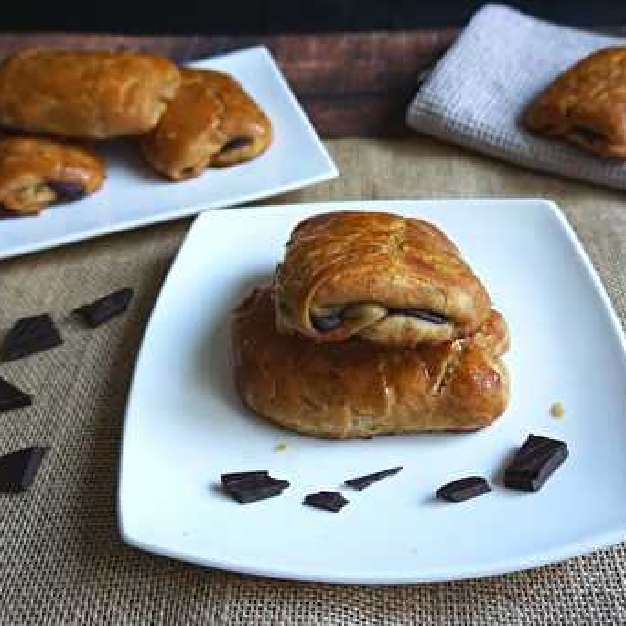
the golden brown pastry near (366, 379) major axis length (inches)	4.2
